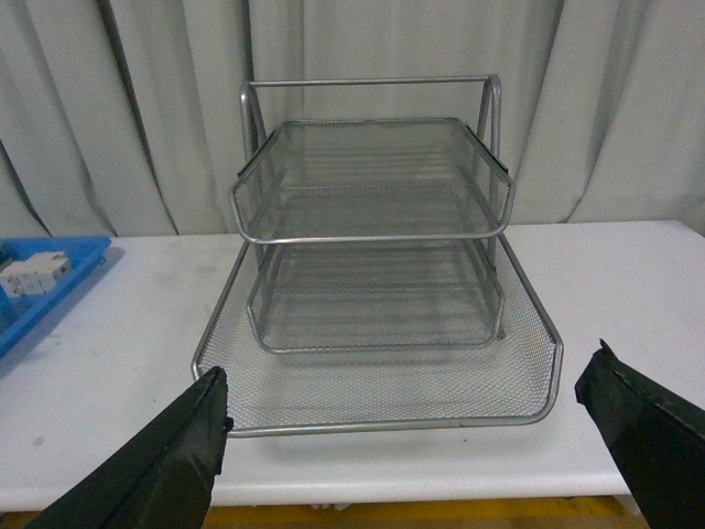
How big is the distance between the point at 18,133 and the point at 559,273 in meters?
0.830

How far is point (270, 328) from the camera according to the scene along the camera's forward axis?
53.7cm

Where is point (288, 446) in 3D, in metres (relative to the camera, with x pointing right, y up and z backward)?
(-0.059, -0.159, -0.393)

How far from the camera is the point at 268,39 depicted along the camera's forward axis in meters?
0.585

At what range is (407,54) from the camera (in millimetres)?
604

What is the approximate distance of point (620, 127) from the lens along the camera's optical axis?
62.7 centimetres

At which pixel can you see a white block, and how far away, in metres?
(34,269), 0.608 metres

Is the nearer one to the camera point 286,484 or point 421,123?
point 286,484

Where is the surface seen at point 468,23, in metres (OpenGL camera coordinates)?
(0.154, 0.329, -0.582)

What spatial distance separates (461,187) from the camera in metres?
0.702

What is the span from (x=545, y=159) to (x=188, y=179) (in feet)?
1.841

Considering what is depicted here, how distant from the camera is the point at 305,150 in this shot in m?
0.677

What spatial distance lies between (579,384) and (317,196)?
620 mm

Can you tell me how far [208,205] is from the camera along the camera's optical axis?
2.379 feet

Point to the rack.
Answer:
(375, 220)

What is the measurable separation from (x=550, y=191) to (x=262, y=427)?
60.3cm

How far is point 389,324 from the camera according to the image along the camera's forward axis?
539mm

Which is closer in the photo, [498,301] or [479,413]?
[479,413]

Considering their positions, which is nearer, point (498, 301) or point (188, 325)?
point (498, 301)
